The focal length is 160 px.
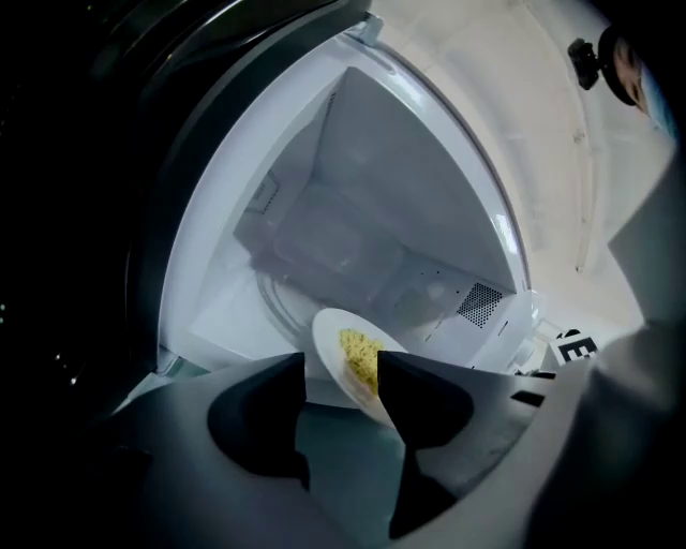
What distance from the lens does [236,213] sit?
7.2 centimetres

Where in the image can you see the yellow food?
(361, 355)

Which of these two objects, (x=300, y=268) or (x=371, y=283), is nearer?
(x=300, y=268)

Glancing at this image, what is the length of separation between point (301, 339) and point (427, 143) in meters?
0.178

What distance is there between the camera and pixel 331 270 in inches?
14.63

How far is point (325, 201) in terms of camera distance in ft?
1.033

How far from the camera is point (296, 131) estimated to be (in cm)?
6.8

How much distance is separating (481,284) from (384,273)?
227mm

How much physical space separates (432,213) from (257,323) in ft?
0.673

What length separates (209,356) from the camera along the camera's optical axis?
8.7 cm

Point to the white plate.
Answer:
(333,336)

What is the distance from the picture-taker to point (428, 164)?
0.095 m

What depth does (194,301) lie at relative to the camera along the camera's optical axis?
0.073m

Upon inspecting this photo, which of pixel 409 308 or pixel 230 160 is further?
pixel 409 308

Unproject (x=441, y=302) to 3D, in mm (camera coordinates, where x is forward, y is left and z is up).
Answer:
(247, -168, -48)

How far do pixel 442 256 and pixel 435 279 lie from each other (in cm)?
4.5

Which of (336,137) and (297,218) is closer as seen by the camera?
(336,137)

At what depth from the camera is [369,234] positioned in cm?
36.1

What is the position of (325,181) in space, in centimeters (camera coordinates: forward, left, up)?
(27.1, 3.0, 17.0)
